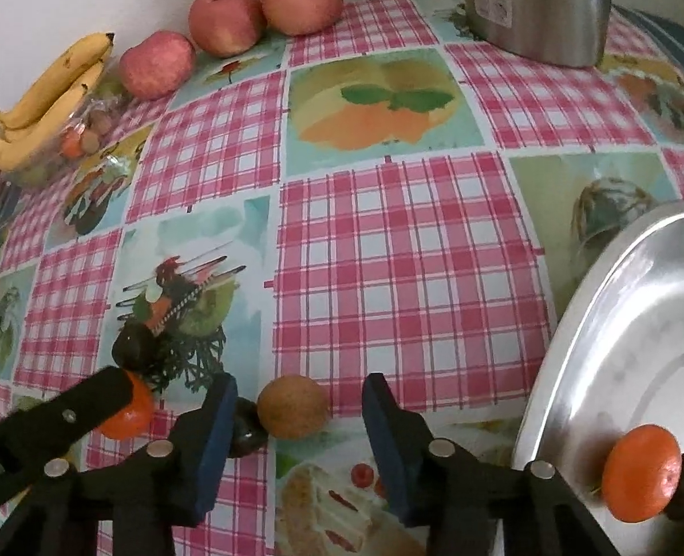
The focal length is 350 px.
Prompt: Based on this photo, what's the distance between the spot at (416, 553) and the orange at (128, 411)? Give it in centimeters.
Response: 13.8 cm

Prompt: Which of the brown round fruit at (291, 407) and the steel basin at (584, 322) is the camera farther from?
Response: the brown round fruit

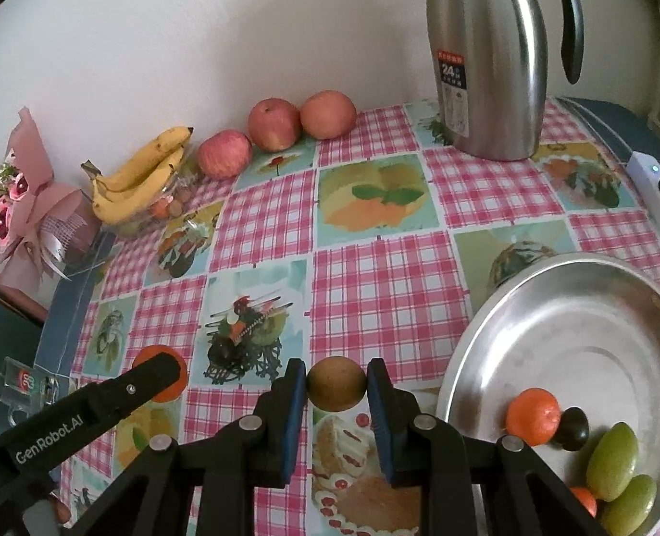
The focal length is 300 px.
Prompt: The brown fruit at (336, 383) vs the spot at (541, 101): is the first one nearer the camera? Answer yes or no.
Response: yes

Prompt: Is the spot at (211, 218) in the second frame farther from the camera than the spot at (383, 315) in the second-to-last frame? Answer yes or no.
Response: yes

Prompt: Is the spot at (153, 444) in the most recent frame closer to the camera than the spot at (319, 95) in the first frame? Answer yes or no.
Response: yes

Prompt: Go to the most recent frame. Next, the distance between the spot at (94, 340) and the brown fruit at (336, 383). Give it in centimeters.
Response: 40.9 cm

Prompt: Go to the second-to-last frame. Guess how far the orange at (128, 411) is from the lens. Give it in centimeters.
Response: 13.0 cm

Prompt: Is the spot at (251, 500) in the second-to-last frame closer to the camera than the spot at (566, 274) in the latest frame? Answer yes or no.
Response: yes

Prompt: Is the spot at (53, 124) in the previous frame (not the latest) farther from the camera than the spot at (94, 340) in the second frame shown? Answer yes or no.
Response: no

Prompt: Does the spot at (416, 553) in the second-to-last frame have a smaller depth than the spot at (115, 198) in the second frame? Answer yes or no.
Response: yes

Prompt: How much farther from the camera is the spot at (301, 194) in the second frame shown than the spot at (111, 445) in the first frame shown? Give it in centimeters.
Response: 16.9 cm

